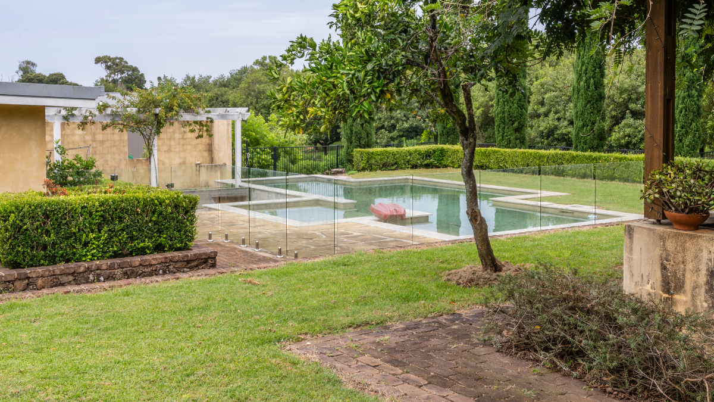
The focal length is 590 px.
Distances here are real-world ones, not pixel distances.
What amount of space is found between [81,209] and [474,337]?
6.02m

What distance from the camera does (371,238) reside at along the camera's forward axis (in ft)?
39.7

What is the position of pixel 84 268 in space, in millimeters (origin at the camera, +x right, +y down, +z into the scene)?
(-3888, 969, 8367)

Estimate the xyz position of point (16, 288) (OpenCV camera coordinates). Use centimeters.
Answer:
(-459, 118, 789)

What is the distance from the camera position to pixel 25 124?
10961mm

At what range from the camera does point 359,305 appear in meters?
7.27

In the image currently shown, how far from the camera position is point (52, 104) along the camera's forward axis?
394 inches

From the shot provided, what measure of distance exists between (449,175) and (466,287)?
5942mm

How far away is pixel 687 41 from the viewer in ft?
50.5

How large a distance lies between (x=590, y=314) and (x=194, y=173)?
13680 mm

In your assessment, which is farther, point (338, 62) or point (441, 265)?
point (441, 265)

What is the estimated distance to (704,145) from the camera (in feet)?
86.9

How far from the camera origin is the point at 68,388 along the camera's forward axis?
467 cm

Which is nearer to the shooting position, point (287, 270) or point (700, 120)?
point (287, 270)

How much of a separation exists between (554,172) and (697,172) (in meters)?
9.13

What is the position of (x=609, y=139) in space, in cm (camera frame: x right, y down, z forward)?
(1295, -317, 3003)

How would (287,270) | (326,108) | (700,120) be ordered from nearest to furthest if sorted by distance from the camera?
(326,108), (287,270), (700,120)

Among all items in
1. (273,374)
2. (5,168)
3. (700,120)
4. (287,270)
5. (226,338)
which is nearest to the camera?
(273,374)

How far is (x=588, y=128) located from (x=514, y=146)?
4324mm

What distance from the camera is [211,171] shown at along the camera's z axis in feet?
51.2

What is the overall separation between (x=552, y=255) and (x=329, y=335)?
18.3 feet

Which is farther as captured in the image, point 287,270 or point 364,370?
point 287,270

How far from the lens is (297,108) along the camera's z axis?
7516 millimetres
